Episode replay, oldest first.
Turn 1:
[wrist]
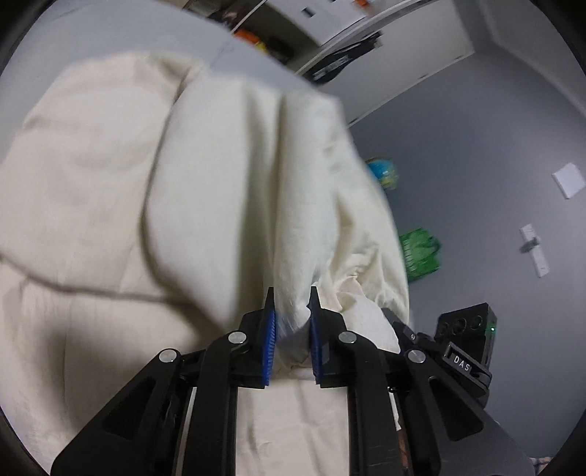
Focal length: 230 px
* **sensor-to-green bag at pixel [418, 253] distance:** 1.31 m.
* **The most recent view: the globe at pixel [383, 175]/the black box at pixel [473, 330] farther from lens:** The globe.
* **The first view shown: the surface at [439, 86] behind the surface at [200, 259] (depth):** 1.29 m.
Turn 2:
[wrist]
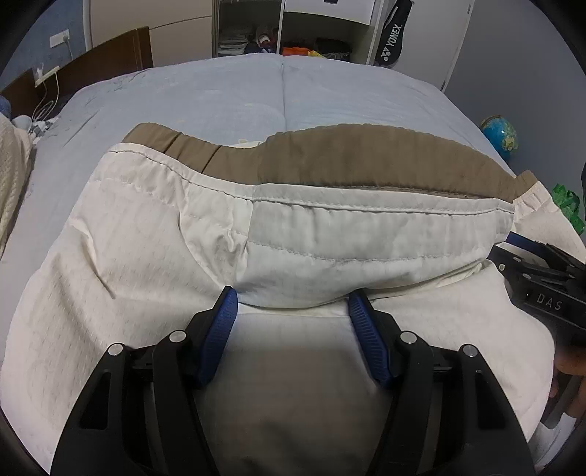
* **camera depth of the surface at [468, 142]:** 0.37 m.
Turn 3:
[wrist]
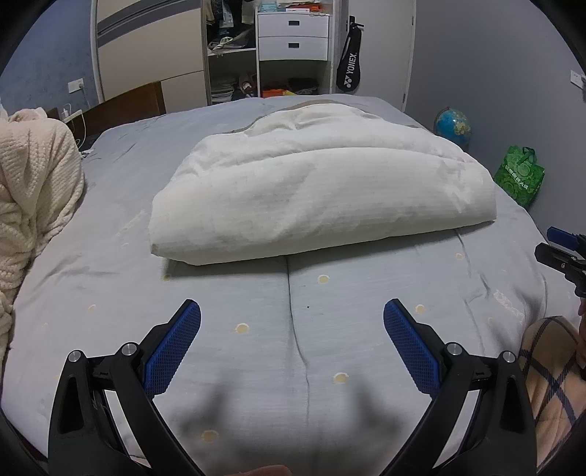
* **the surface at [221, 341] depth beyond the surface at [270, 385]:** 0.03 m.
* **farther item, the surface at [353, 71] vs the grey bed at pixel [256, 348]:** The surface at [353, 71].
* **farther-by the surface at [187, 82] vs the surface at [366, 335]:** 0.93 m.
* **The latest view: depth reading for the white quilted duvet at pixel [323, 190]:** 0.23 m.
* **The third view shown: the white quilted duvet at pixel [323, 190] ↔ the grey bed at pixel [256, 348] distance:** 0.17 m.
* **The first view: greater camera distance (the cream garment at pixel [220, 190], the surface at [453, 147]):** The surface at [453, 147].
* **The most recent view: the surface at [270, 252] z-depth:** 0.24 m.
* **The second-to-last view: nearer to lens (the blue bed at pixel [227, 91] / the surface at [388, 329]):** The surface at [388, 329].
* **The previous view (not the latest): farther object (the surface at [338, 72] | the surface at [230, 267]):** The surface at [338, 72].
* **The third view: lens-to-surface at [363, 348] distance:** 0.19 m.
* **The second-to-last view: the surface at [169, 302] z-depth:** 0.11 m.
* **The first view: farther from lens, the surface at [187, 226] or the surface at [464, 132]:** The surface at [464, 132].
